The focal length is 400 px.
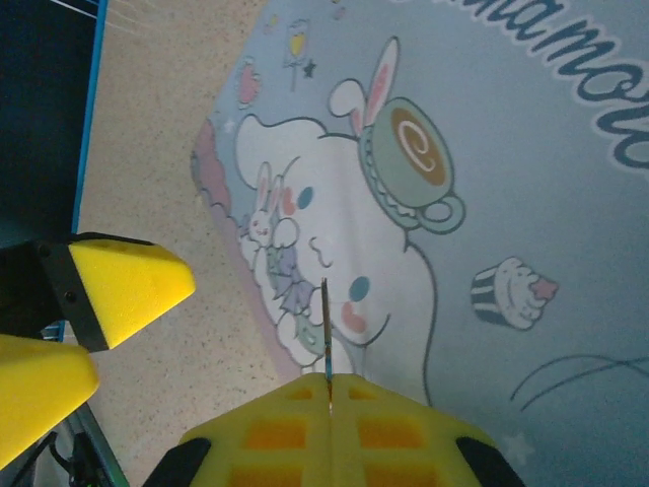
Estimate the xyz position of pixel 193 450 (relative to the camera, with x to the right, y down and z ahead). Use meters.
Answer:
(-0.021, 0.031, 0.061)

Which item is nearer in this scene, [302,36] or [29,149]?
[302,36]

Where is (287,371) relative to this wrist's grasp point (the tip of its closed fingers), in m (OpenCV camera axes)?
(-0.013, 0.004, 0.032)

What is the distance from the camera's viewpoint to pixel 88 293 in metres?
0.196

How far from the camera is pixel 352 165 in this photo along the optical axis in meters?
0.109

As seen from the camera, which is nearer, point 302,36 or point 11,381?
point 11,381

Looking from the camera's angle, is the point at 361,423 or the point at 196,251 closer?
the point at 361,423

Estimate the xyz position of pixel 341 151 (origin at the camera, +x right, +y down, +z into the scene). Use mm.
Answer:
(4, -27, 112)

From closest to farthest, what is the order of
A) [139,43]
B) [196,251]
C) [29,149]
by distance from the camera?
[196,251], [139,43], [29,149]

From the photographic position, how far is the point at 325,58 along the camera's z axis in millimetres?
118

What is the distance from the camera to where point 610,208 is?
67mm

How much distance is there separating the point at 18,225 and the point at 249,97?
2.000 ft

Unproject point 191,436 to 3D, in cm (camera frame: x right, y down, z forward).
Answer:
(-2.2, 3.1, 6.5)

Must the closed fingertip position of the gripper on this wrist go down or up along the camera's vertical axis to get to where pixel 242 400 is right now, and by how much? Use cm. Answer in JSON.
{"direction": "down", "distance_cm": 6.8}

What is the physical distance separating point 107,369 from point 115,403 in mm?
41

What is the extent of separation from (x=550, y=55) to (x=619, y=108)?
1.7cm

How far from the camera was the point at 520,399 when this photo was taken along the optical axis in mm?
77

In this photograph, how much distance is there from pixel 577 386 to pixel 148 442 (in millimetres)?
397

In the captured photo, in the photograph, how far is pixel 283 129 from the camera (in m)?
0.131

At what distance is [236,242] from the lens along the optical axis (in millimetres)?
147

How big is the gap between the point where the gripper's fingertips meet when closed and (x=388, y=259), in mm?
35

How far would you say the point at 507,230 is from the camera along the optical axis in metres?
0.080

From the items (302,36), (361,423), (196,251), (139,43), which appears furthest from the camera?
(139,43)

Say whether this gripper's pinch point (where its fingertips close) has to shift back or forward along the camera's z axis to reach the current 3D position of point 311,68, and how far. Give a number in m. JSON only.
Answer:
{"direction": "forward", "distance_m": 0.029}

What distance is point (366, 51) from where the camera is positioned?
0.352 ft

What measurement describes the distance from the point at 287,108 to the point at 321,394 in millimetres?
91
